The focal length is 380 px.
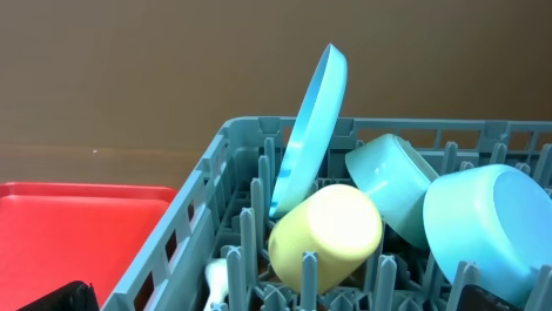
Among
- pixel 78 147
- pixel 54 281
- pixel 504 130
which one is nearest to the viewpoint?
pixel 54 281

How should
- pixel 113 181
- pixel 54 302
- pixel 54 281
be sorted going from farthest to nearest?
pixel 113 181, pixel 54 281, pixel 54 302

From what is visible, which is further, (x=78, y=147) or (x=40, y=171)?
(x=78, y=147)

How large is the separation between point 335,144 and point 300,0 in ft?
0.709

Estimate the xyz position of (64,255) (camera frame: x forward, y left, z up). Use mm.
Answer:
(403, 227, -107)

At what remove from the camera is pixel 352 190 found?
291mm

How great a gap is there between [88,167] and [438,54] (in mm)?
563

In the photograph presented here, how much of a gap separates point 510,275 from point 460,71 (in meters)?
0.387

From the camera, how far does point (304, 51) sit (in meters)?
0.573

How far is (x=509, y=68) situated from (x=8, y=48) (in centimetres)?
78.4

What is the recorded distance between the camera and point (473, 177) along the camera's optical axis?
28.8 centimetres

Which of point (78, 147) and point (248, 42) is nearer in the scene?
point (248, 42)

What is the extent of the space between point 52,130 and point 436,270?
0.662 m

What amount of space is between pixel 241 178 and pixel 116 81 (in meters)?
0.292

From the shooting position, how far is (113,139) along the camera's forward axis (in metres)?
0.671

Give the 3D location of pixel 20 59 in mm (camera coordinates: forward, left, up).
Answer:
(631, 427, 161)

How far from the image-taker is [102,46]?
606 mm

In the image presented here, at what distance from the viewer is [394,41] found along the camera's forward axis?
0.553m

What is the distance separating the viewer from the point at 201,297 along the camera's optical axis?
0.330 meters

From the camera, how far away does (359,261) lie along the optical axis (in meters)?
0.263

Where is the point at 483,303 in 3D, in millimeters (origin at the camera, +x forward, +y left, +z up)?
(83, -45, -32)

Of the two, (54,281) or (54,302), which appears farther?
(54,281)

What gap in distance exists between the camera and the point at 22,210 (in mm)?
486
